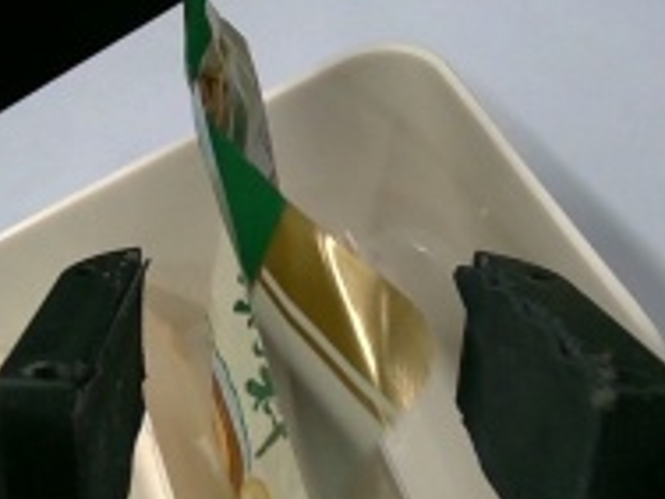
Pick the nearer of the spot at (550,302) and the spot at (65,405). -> The spot at (65,405).
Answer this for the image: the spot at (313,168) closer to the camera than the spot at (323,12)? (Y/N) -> Y.
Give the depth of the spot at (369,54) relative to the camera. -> Around 22.9 cm.
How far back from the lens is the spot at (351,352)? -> Around 9.5 cm.
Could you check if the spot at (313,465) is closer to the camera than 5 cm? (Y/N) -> N.
